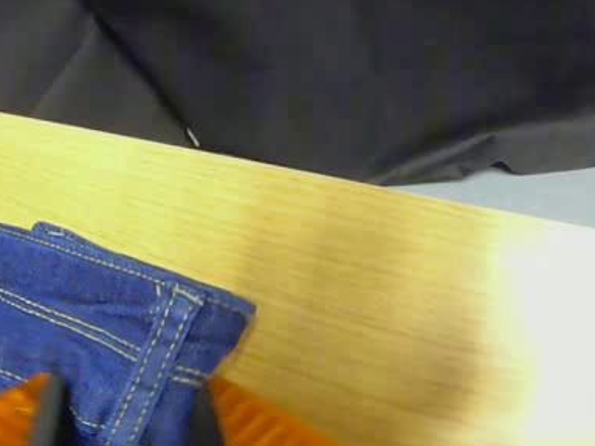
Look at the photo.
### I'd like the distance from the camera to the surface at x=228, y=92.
22.7 inches

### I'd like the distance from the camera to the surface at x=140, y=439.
4.6 inches

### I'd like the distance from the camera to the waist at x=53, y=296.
5.4 inches

